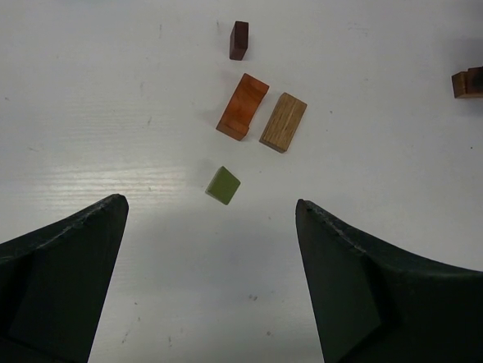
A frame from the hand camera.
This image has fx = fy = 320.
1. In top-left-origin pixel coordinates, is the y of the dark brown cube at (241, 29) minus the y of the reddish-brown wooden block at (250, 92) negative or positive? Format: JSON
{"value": "negative"}
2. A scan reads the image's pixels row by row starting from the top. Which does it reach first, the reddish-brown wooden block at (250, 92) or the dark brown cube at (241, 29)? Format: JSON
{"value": "the dark brown cube"}
